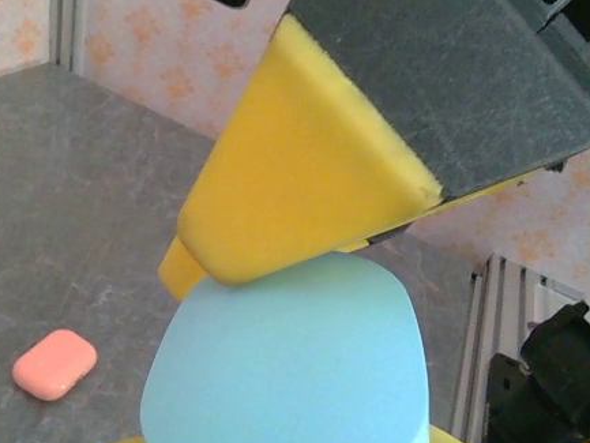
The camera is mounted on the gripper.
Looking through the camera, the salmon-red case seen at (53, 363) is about 38.9cm away.
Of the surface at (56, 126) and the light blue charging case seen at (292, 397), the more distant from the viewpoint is the surface at (56, 126).
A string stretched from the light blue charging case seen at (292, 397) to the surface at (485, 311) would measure 63.3cm.
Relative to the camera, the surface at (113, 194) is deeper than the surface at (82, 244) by 8.3cm.
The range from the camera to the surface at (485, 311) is 65.4cm.
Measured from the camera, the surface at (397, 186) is 7.7cm away.
